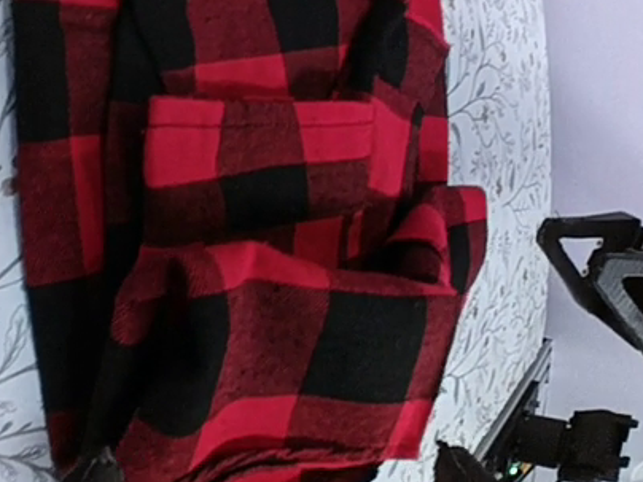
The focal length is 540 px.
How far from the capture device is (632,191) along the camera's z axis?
2.217 feet

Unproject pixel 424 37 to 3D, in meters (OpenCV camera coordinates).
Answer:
(0.050, -0.095, 0.241)

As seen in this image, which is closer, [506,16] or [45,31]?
[45,31]

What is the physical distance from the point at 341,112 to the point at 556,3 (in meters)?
0.652

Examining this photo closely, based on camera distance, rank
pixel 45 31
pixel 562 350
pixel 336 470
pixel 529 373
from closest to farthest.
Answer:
1. pixel 45 31
2. pixel 336 470
3. pixel 529 373
4. pixel 562 350

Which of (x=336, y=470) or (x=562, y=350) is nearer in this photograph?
(x=336, y=470)

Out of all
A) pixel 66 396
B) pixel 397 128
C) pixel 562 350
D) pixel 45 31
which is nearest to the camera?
pixel 45 31

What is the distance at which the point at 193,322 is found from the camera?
12.7 cm

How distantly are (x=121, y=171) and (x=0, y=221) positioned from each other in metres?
0.037

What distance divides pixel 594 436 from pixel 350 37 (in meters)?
0.555

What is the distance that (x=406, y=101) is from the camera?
23.9cm

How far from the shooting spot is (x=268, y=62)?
0.599 ft

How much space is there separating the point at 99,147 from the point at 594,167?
72.0cm

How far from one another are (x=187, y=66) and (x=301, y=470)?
15.0 centimetres

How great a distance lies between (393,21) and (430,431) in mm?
298

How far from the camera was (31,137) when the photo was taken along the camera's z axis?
0.123 meters

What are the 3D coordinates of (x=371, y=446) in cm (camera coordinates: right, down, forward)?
(1.8, 7.2, 18.2)

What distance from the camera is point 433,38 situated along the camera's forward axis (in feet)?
0.818

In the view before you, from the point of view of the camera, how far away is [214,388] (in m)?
0.134

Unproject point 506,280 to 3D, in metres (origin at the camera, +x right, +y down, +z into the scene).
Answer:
(0.186, 0.041, 0.524)

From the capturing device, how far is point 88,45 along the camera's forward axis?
13.1 cm

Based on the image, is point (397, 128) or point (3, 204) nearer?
point (3, 204)

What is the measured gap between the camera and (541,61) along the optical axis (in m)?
0.625
